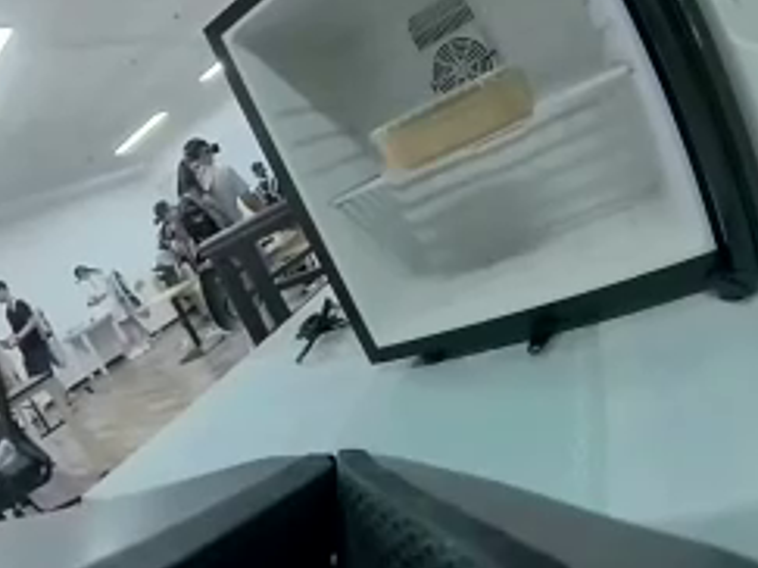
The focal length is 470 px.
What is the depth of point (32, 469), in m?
1.88
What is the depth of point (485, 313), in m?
0.48
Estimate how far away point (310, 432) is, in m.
0.52
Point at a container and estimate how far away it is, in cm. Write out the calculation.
Location: (456, 129)
Edges: (386, 158), (528, 87)
Apparent span = sqrt((528 - 386)^2 + (158 - 87)^2) = 159 px
Actual span: about 14.8 cm
Distance = focal length * actual span / apparent span = 470 * 14.8 / 159 = 43.7 cm
